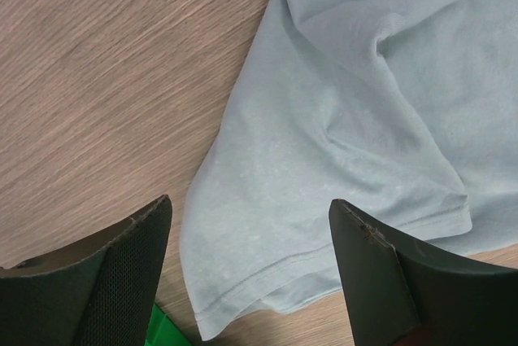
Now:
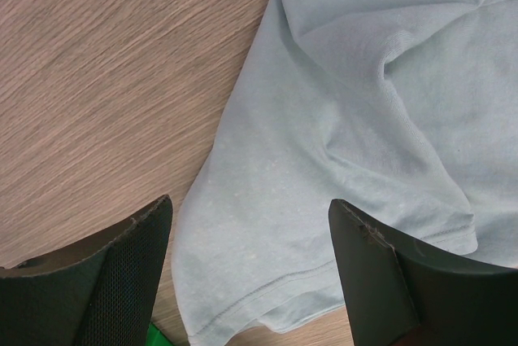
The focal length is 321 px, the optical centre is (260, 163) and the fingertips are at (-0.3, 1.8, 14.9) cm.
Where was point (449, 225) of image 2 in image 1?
[444, 205]
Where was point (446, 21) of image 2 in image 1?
[435, 7]
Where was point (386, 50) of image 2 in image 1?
[378, 29]
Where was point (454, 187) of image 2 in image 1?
[449, 168]
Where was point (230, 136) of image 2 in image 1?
[236, 118]
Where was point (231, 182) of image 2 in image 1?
[237, 163]
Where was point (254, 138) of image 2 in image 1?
[258, 121]
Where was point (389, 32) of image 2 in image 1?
[381, 15]
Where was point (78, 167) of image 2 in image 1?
[92, 152]
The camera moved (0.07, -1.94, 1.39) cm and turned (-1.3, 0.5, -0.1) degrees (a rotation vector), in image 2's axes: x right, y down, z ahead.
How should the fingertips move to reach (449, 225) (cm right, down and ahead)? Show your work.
In image 1: (444, 205)
Lens distortion: small
With the camera's turn undone = (444, 205) rotated by (1.3, -0.5, 0.1) degrees = (440, 198)
Disparity in y = 198 − 225 = -27 px
Pixels from centre = 198 − 163 = 35 px
Depth = (focal length × move down − pixels from centre × move ahead) ÷ disparity = (321 × (-1.94) − 35 × 1.39) ÷ (-27) = (-622.74 − 48.65) ÷ (-27) = -671.39 ÷ (-27) = 24.9 cm
Right of the camera ≈ 14.9 cm
Down from the camera ≈ 4.8 cm
Offset = (right, down, depth) − fingertips = (14.9, 4.8, 24.9) − (-0.3, 1.8, 14.9) = (15.2, 3.0, 10.0) cm
If I closed now, would that point be between the fingertips? no
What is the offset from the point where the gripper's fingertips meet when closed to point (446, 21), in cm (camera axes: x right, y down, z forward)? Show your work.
In image 1: (435, 7)
Lens distortion: small
With the camera's turn undone = (435, 7) rotated by (1.3, -0.5, 0.1) degrees = (434, -1)
Disparity in y = -1 − 21 = -22 px
Pixels from centre = -1 − 163 = -164 px
Depth = (focal length × move down − pixels from centre × move ahead) ÷ disparity = (321 × (-1.94) − (-164) × 1.39) ÷ (-22) = (-622.74 − (-227.96)) ÷ (-22) = -394.78 ÷ (-22) = 17.9 cm
Right of the camera ≈ 10.5 cm
Down from the camera ≈ -8.1 cm
Offset = (right, down, depth) − fingertips = (10.5, -8.1, 17.9) − (-0.3, 1.8, 14.9) = (10.8, -9.9, 3.0) cm
If I closed now, would that point be between the fingertips? no
